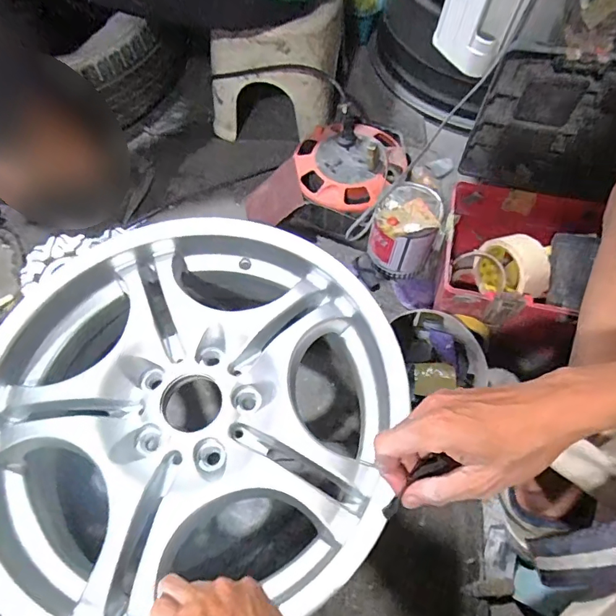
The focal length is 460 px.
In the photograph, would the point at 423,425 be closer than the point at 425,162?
Yes

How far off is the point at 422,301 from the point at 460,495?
1.496 feet

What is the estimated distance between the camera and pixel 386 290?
2.527 ft

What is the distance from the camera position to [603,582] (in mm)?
344

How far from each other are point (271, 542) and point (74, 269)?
426 mm

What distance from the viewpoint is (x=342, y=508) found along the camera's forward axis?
0.45 m

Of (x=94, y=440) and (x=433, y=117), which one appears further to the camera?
(x=433, y=117)

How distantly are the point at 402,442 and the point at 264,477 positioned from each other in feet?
0.55

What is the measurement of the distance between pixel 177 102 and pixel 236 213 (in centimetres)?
22.0

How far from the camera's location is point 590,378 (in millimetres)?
326

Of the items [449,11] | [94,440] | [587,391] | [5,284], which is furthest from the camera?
[5,284]

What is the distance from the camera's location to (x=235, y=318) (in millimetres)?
541

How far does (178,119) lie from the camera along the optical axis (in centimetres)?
84.8

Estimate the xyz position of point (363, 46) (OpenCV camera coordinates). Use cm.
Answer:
(11.0, -52.3, 92.7)

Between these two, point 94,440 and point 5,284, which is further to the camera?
point 5,284

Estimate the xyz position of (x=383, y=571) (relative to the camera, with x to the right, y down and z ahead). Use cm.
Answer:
(9.5, 33.5, 59.0)

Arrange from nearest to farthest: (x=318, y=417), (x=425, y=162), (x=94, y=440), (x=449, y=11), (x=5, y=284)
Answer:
(x=94, y=440), (x=449, y=11), (x=318, y=417), (x=5, y=284), (x=425, y=162)

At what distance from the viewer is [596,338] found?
0.47 metres

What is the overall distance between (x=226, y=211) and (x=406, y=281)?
34.6 cm

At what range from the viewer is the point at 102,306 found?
0.59 m

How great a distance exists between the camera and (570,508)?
534 mm

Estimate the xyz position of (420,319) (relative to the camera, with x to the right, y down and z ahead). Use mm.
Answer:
(167, 17, 686)

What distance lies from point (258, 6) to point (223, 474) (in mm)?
615
